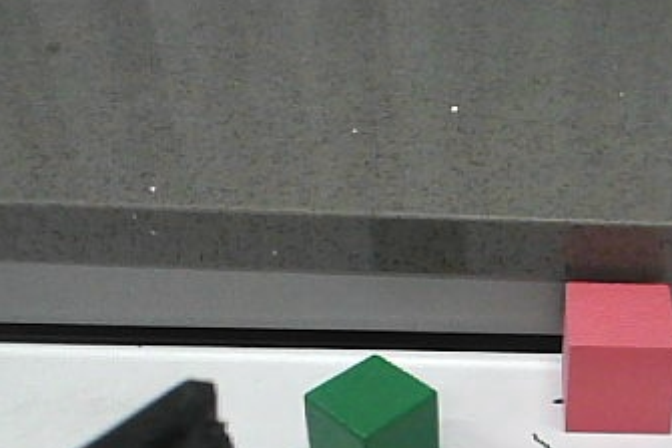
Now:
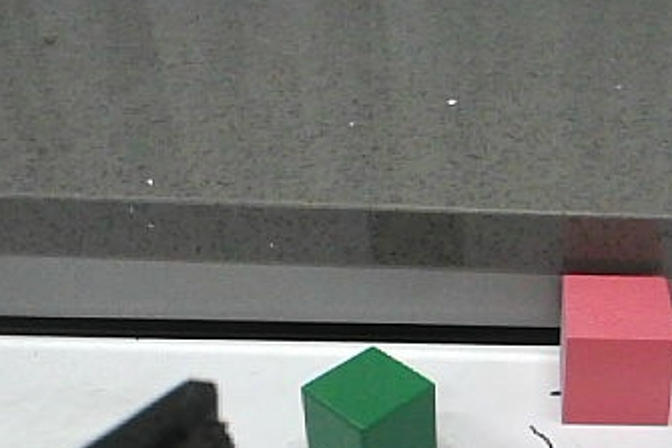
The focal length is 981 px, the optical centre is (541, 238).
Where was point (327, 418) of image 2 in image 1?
[330, 427]
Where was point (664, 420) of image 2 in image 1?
[667, 429]
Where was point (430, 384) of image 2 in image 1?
[432, 392]
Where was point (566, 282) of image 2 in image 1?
[569, 289]
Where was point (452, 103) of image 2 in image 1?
[454, 110]
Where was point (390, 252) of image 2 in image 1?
[392, 259]
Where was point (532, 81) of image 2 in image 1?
[535, 88]
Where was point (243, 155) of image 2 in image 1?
[246, 162]
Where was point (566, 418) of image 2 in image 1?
[569, 427]
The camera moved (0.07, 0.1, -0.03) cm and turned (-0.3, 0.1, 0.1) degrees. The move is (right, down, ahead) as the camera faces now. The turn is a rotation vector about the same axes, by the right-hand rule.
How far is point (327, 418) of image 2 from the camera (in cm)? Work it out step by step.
Same point in image 1: (330, 427)
Lens distortion: small
Corrected for the turn = (330, 427) rotated by (0.3, -0.1, -0.1) degrees = (329, 422)
Disparity in y = 422 - 418 = 4 px, too small to triangulate
Depth by eye: about 47.6 cm
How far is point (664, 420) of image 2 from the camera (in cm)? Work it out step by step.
Same point in image 1: (667, 429)
Lens distortion: small
Corrected for the turn = (667, 429) rotated by (0.3, -0.1, -0.1) degrees = (665, 423)
Disparity in y = 423 - 420 = 3 px, too small to triangulate
Depth by eye: about 53.9 cm
